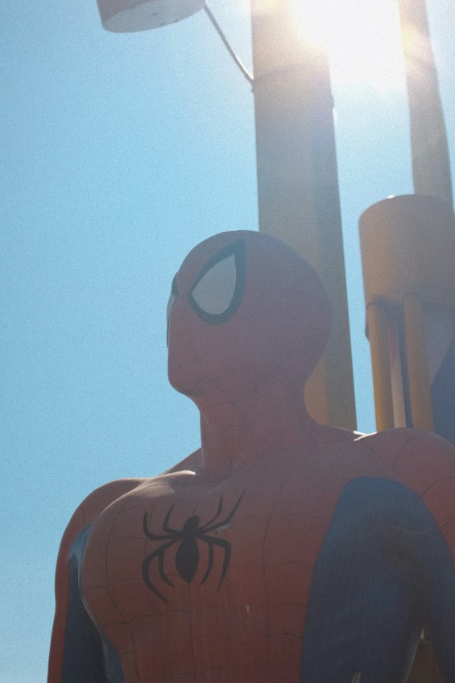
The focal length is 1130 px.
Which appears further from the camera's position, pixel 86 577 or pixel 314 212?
pixel 314 212

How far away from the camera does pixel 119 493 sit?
10.5 ft

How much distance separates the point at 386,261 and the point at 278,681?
161 centimetres

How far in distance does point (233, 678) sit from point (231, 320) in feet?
2.89

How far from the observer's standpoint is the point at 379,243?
3714 mm

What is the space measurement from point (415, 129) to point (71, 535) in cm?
211

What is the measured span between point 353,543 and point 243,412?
50 cm

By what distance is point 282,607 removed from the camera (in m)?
2.53

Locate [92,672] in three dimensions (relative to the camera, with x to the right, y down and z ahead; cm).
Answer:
(-36, 87, 300)

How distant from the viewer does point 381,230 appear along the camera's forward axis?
3.73 meters

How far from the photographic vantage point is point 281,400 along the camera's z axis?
2.94m

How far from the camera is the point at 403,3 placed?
15.2 feet

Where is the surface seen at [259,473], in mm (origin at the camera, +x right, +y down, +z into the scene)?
(78, 321, 2776)

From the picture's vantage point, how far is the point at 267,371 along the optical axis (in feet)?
9.57

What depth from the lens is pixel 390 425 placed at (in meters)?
3.54

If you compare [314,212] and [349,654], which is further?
[314,212]

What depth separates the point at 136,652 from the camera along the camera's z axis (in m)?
2.68

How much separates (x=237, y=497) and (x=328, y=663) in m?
0.44

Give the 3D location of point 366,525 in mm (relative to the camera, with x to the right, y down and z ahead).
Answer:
(318, 418, 2607)

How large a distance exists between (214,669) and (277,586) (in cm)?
23
